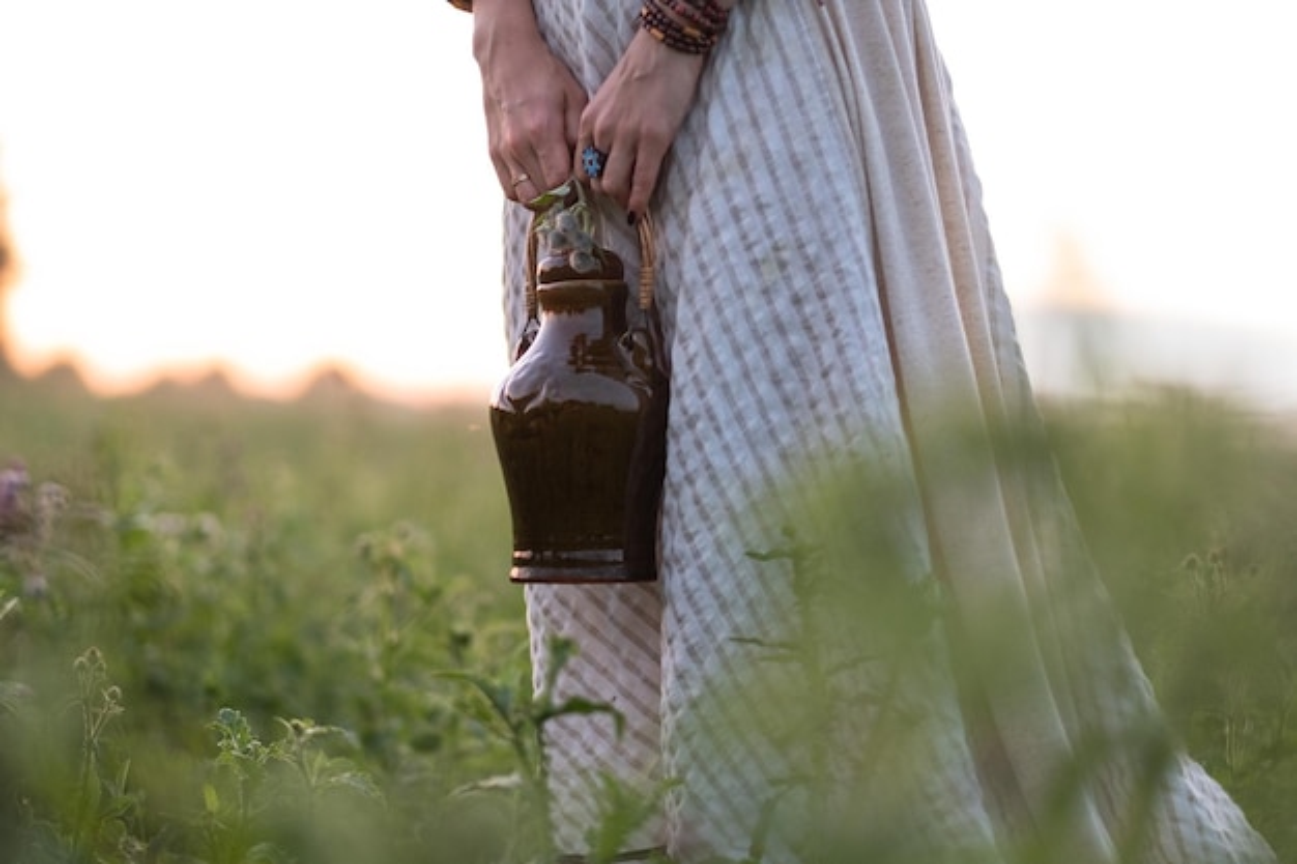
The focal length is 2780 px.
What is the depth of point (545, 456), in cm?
187.7
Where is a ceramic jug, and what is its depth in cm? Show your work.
Pixel: (583, 407)
Edges: (574, 183), (583, 581)
Size in the image = sqrt((583 - 574)**2 + (581 - 183)**2) = 398 px
Real size ~ 27.0 cm
Depth = focal length * real size / size in the image = 2780 * 27.0 / 398 = 188.6 cm
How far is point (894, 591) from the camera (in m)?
0.98
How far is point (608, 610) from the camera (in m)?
2.03
